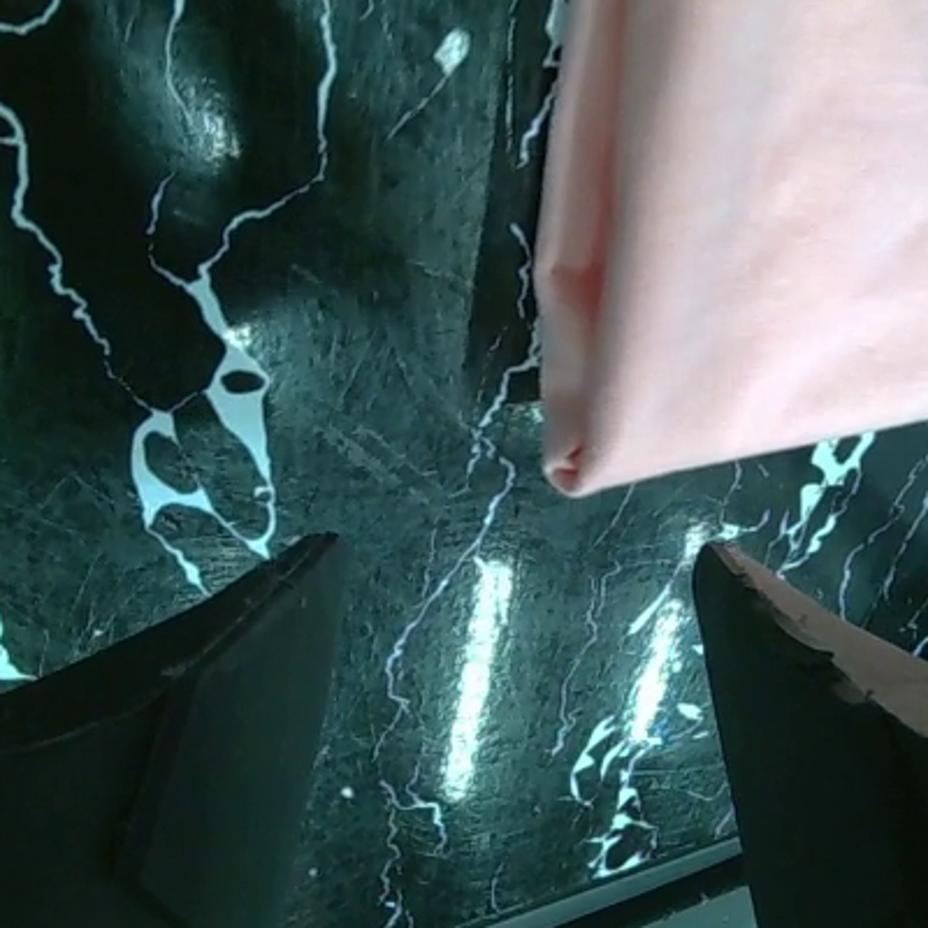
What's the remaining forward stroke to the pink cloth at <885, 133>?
About 6.9 centimetres.
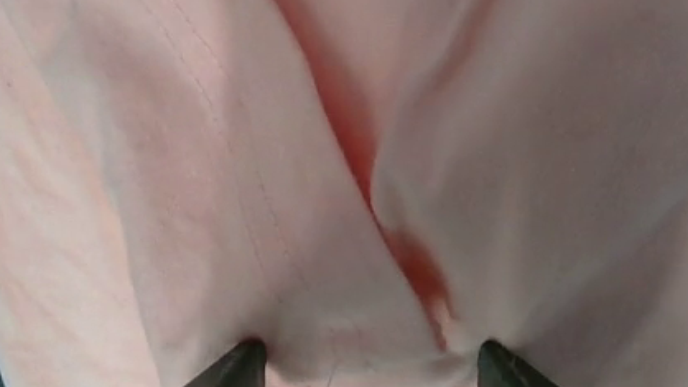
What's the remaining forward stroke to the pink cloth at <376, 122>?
About 2.5 centimetres.
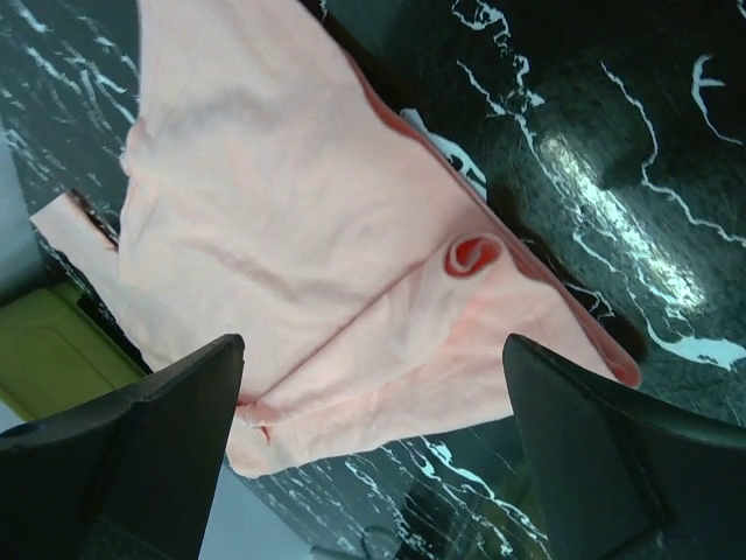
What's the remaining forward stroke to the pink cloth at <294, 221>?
About 12.5 centimetres.
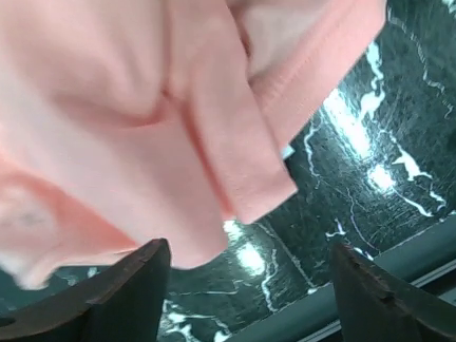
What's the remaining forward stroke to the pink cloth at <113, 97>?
About 5.3 centimetres.
